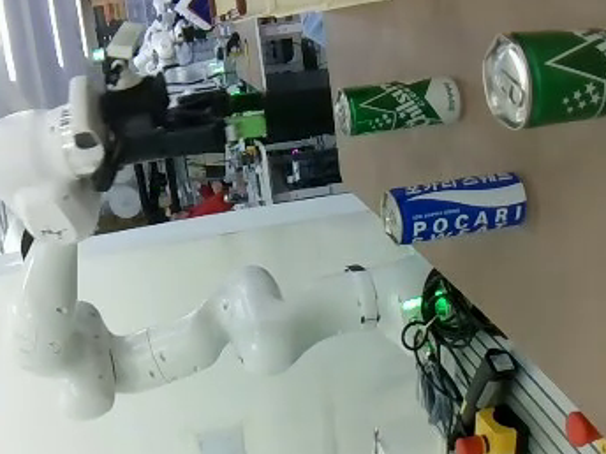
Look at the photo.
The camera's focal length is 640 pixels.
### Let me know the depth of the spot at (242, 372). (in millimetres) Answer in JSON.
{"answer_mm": 2214}

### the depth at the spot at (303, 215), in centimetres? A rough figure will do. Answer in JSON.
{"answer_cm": 208}

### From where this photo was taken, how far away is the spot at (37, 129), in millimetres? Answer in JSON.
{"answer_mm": 657}

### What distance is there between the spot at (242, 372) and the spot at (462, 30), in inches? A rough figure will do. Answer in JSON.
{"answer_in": 70}

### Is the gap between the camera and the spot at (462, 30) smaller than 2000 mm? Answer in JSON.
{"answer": true}

